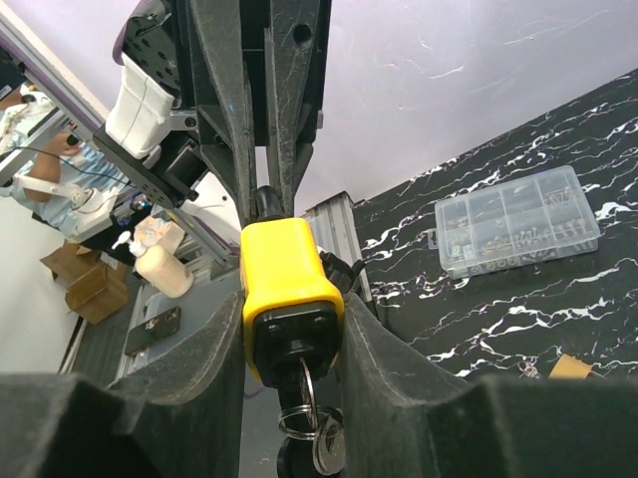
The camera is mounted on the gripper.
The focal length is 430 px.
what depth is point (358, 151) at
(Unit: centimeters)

about 85.5 centimeters

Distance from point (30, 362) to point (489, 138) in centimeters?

about 240.6 centimeters

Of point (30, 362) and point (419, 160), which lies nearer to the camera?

point (419, 160)

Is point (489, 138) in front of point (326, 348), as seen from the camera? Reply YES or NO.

NO

